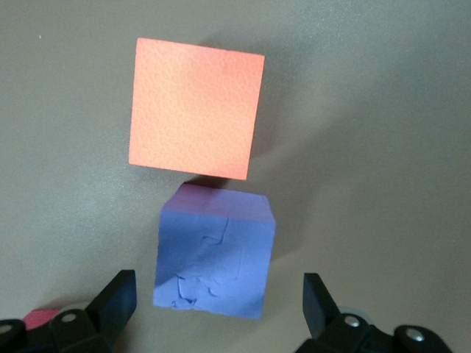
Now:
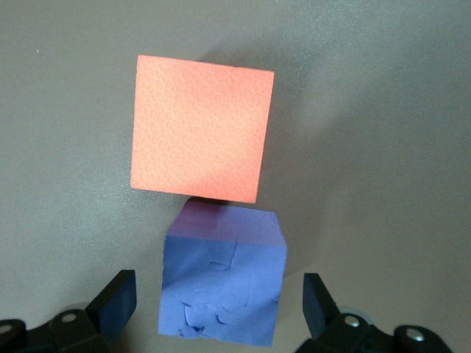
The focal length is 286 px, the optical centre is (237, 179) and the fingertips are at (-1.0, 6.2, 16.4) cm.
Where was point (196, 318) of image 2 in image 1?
[189, 291]
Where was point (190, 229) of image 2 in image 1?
[184, 205]
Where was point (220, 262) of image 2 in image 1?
[212, 236]
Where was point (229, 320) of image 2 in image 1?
[221, 292]
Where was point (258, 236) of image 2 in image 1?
[249, 213]
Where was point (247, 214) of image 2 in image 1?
[240, 196]
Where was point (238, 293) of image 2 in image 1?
[229, 266]
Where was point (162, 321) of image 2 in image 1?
[156, 293]
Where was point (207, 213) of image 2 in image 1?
[201, 194]
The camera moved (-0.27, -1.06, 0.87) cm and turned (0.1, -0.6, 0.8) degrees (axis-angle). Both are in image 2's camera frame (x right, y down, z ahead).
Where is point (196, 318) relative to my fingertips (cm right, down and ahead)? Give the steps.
In image 1: (189, 291)
Lens distortion: small
Without the rotation = (189, 291) rotated by (-0.1, 0.6, -0.8) degrees = (194, 292)
Shift in y = 292 − 318 = -26 px
Pixels from centre = 292 − 179 = 113 px
Depth = (focal length × move down − pixels from centre × move ahead) ÷ shift = (286 × (-1.06) − 113 × 0.87) ÷ (-26) = (-303.16 − 98.31) ÷ (-26) = -401.47 ÷ (-26) = 15.4 cm
Right of the camera = (x − centre x) × depth ÷ focal length = (196 − 237) × 15.4 ÷ 286 = -2.2 cm
Down from the camera = (y − centre y) × depth ÷ focal length = (318 − 179) × 15.4 ÷ 286 = 7.5 cm
Offset = (right, down, depth) − fingertips = (-2.2, 7.5, 15.4) − (-1.0, 6.2, 16.4) = (-1.2, 1.3, -1.0) cm
If I closed now, would that point be between the fingertips? maybe
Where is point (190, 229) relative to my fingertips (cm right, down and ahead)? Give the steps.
In image 1: (184, 205)
Lens distortion: small
Without the rotation = (184, 205) rotated by (-0.1, 0.6, -0.8) degrees = (187, 206)
Shift in y = 206 − 229 = -23 px
Pixels from centre = 206 − 179 = 27 px
Depth = (focal length × move down − pixels from centre × move ahead) ÷ shift = (286 × (-1.06) − 27 × 0.87) ÷ (-23) = (-303.16 − 23.49) ÷ (-23) = -326.65 ÷ (-23) = 14.2 cm
Right of the camera = (x − centre x) × depth ÷ focal length = (190 − 237) × 14.2 ÷ 286 = -2.3 cm
Down from the camera = (y − centre y) × depth ÷ focal length = (229 − 179) × 14.2 ÷ 286 = 2.5 cm
Offset = (right, down, depth) − fingertips = (-2.3, 2.5, 14.2) − (-1.0, 6.2, 16.4) = (-1.3, -3.7, -2.2) cm
If I closed now, would that point be between the fingertips? no
